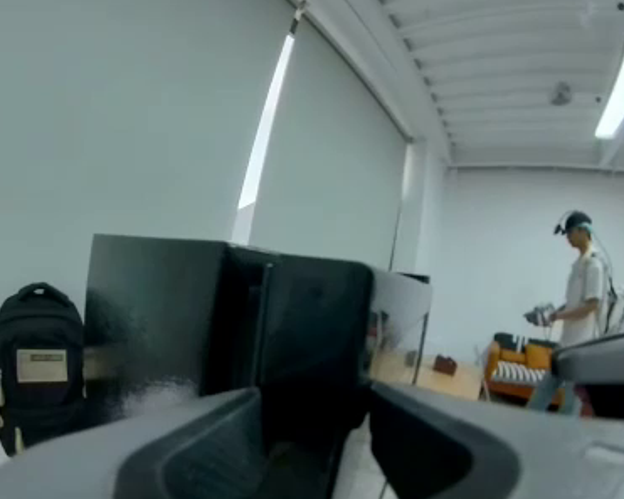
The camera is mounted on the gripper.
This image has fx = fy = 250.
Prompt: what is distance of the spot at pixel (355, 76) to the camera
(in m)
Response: 1.57 m

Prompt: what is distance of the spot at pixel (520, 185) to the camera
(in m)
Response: 2.42 m

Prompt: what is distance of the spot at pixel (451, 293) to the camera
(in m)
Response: 2.67 m

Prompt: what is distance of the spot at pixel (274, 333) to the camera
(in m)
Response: 0.10 m

